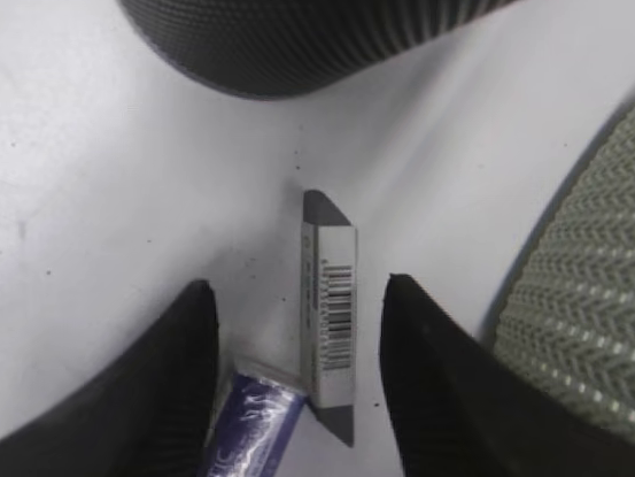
**Question:** From the camera, how far is the pen holder at (x=283, y=8)?
**Answer:** 0.072 metres

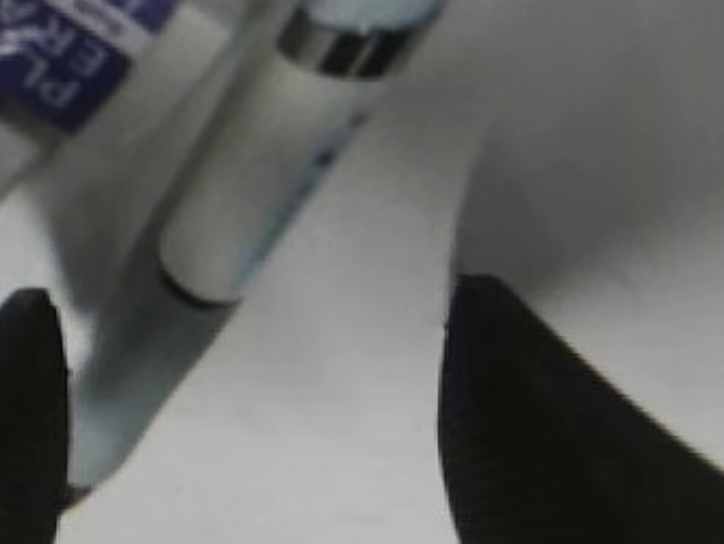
**Question:** From the camera, how far is the point at (x=282, y=137)?
**Answer:** 0.105 metres

